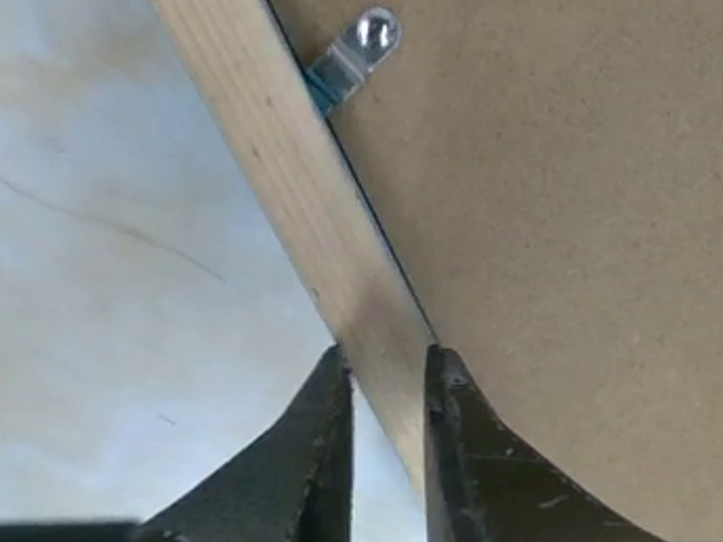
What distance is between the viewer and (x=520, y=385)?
175 millimetres

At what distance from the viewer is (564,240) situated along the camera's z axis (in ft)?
0.541

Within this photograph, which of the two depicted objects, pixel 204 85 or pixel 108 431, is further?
pixel 108 431

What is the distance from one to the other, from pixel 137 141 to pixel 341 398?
6.1cm

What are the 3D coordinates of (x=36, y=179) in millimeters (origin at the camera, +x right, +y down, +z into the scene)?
(-55, -16, 155)

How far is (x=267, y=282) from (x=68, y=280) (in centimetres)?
3.5

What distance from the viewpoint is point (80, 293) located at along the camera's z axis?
0.163 meters

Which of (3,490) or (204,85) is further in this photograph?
(3,490)

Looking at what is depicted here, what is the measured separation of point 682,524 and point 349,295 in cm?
9.4

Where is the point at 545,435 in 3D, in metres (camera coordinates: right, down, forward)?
(0.037, 0.033, 0.180)

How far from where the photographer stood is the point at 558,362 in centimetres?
17.4

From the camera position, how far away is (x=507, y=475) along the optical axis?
3.65 inches

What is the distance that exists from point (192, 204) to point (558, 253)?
0.066 metres

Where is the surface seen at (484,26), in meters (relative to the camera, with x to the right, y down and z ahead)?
(0.021, -0.041, 0.149)

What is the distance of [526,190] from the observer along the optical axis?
0.527ft

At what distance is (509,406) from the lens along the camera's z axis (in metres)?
0.177

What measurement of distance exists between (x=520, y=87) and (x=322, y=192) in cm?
3.9

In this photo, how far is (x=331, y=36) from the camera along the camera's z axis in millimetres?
149

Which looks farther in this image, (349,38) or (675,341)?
(675,341)

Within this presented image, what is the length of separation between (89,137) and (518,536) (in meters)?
0.107

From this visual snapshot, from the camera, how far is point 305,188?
147 millimetres
